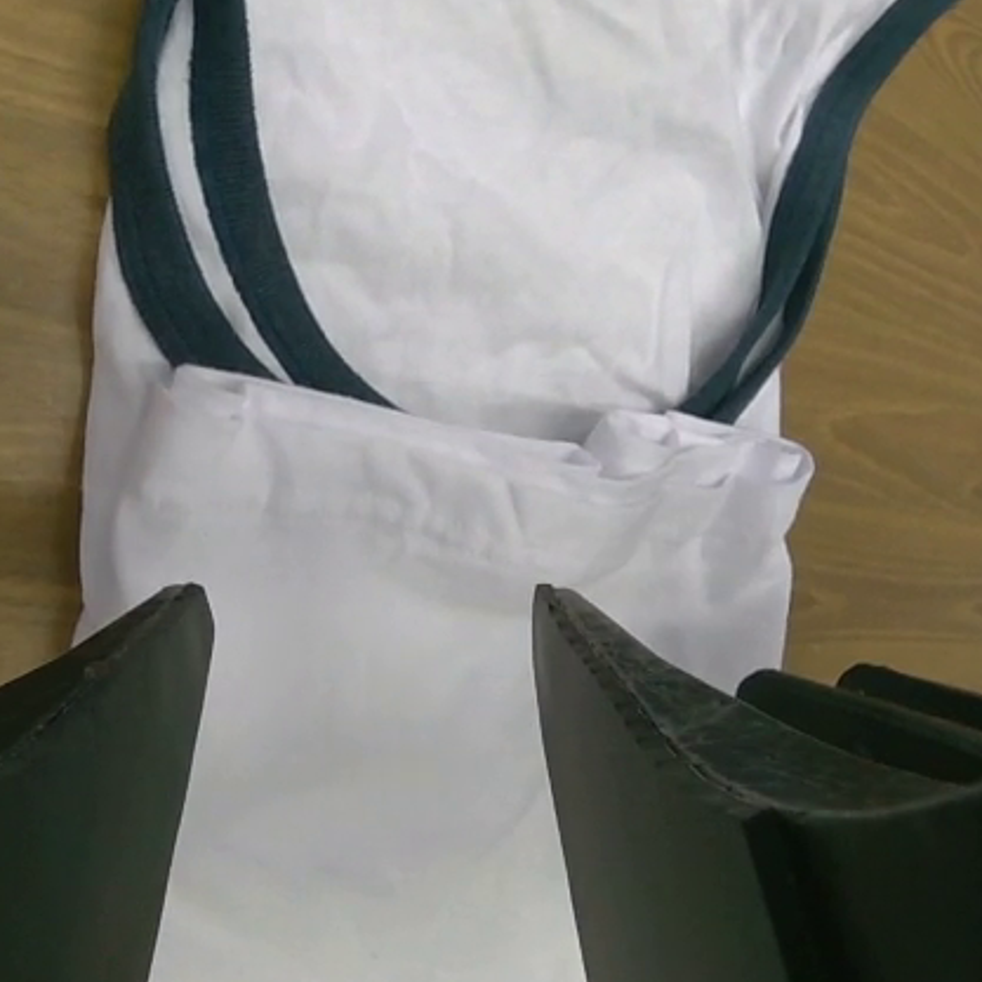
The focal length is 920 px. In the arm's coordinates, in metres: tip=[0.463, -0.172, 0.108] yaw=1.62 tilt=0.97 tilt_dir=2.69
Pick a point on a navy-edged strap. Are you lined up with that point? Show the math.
Navy-edged strap: at (806, 213)
Spot straight below the gripper: (183, 549)
Offset right in the picture ≈ 0.214 m
Offset up in the picture ≈ 0.100 m
Picture right, in the arm's axes = (cos(yaw), sin(yaw)) = (cos(1.62), sin(1.62)) = (-0.049, 0.999)
Picture up, in the arm's axes = (-sin(yaw), cos(yaw)) = (-0.999, -0.049)
Move = offset right × picture right + offset up × picture up = 0.214 × (-0.049, 0.999) + 0.100 × (-0.999, -0.049) = (-0.110, 0.209) m
Goal = tip + move = (0.463, -0.172) + (-0.110, 0.209) = (0.353, 0.037) m
Length of the move = √((-0.110)² + 0.209²) = 0.236 m
Lined up (within 0.02 m)? 0.236 ≥ 0.02, so no
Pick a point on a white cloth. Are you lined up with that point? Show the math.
White cloth: at (366, 900)
Spot straight below the gripper: (183, 549)
Offset right in the picture ≈ 0.055 m
Offset up in the picture ≈ -0.107 m
Picture right, in the arm's axes = (cos(yaw), sin(yaw)) = (cos(1.62), sin(1.62)) = (-0.049, 0.999)
Picture up, in the arm's axes = (-sin(yaw), cos(yaw)) = (-0.999, -0.049)
Move = offset right × picture right + offset up × picture up = 0.055 × (-0.049, 0.999) + (-0.107) × (-0.999, -0.049) = (0.104, 0.060) m
Goal = tip + move = (0.463, -0.172) + (0.104, 0.060) = (0.567, -0.112) m
Length of the move = √(0.104² + 0.060²) = 0.120 m
Lined up (within 0.02 m)? 0.120 ≥ 0.02, so no
